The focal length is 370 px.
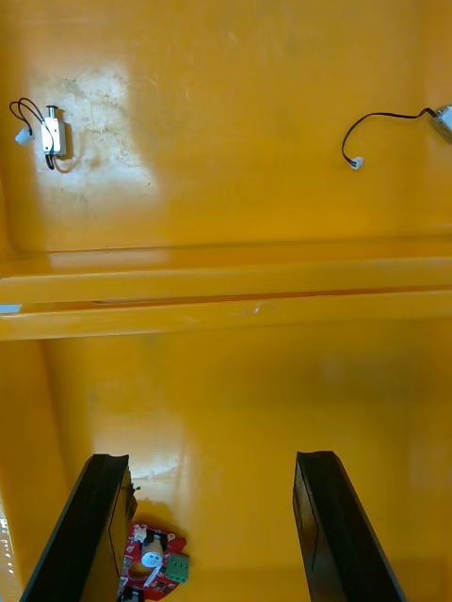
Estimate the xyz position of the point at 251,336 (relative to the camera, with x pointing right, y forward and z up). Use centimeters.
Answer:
(2.4, 25.8, -3.1)

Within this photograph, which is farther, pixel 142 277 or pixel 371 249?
pixel 371 249

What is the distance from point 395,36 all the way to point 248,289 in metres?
0.179

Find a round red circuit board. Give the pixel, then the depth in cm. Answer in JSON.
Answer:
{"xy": [150, 566], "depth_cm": 26.8}

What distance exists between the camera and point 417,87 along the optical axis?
8.79 inches

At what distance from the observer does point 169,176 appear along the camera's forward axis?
0.771 feet

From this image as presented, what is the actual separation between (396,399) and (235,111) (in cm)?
22.9

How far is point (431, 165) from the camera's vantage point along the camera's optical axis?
0.766 feet

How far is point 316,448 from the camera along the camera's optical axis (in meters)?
0.279

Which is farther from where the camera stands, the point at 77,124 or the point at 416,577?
the point at 416,577

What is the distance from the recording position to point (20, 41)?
0.217 meters

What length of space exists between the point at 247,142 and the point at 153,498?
26.9 centimetres

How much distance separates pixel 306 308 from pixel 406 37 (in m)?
0.176

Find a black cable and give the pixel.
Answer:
(375, 114)

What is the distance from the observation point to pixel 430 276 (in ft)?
0.607

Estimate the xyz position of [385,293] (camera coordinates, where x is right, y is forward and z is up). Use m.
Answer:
(0.085, 0.187, -0.001)

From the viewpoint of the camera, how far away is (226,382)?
266mm

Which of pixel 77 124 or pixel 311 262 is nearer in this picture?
pixel 311 262

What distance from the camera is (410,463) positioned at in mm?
282
